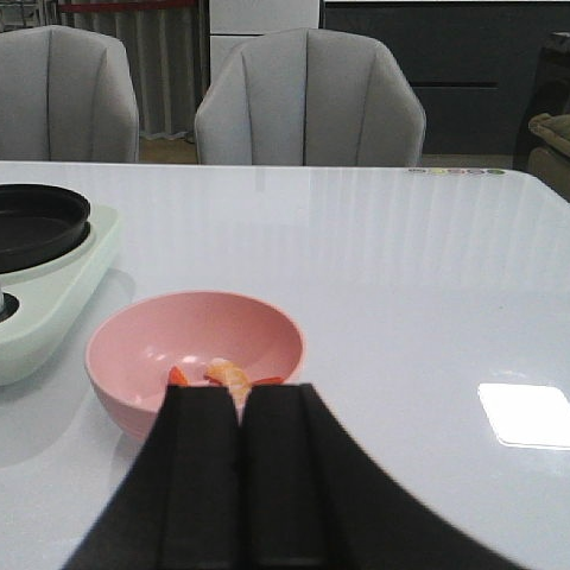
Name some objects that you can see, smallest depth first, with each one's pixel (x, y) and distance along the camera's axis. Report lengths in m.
pink bowl: [130, 358]; 0.373 m
orange food piece: [176, 375]; 0.380 m
orange food piece: [221, 371]; 0.383 m
gray upholstered chair: [302, 96]; 1.265 m

